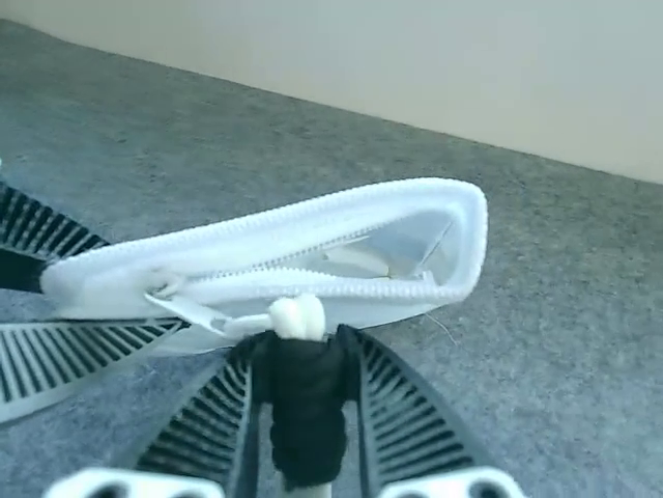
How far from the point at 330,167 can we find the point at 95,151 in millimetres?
209

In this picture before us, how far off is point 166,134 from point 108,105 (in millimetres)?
84

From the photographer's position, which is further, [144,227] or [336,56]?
[336,56]

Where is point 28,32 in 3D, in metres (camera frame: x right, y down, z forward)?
(-0.392, -0.270, 0.577)

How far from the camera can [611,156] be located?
44.9 cm

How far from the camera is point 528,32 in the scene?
40.0 cm

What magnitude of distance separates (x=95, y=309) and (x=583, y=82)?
1.396 feet

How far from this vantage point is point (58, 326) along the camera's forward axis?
13.9 cm

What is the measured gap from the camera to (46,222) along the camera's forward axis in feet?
0.51

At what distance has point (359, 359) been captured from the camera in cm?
10.9

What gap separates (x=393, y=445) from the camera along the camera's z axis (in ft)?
0.27

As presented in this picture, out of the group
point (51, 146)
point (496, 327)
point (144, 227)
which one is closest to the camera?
point (496, 327)

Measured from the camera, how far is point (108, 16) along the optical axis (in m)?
0.52

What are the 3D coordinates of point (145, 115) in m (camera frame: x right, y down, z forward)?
(-0.194, -0.131, 0.460)

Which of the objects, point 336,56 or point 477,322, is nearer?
point 477,322

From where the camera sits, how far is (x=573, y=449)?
254mm

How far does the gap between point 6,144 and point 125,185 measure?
0.434 feet

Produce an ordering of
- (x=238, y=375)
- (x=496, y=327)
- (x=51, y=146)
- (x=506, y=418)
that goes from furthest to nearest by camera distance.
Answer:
(x=51, y=146)
(x=496, y=327)
(x=506, y=418)
(x=238, y=375)

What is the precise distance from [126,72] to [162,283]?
18.23 inches

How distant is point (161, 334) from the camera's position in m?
0.15

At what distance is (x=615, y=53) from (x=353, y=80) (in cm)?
23.6

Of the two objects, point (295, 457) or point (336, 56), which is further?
point (336, 56)

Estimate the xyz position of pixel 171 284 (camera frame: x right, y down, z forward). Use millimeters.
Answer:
(-53, 11, 144)
